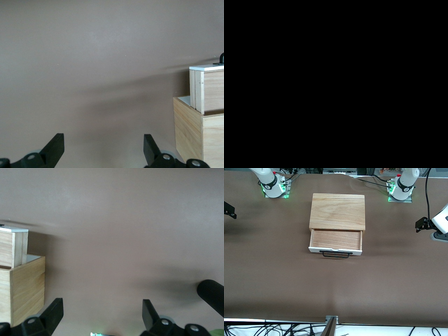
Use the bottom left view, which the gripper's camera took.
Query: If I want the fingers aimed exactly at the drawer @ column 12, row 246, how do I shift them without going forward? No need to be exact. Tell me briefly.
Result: Adjust 30 cm to the left and 5 cm up.
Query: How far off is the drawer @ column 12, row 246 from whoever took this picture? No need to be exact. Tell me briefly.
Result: The depth is 42 cm.
